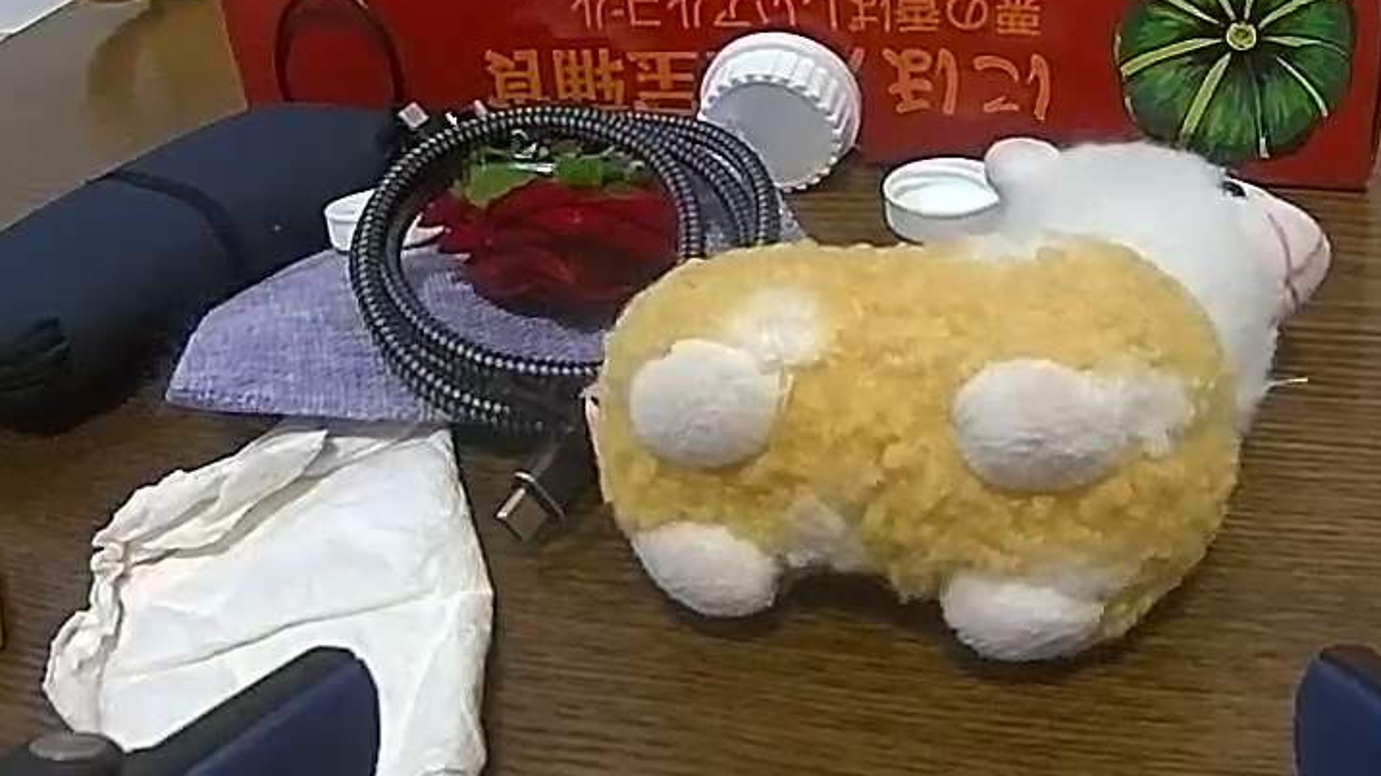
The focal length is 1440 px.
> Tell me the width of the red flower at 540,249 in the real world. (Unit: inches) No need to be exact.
approximately 1 inch
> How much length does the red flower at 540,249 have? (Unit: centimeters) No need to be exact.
approximately 5 centimeters
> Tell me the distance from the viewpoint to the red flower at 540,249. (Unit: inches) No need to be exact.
approximately 12 inches
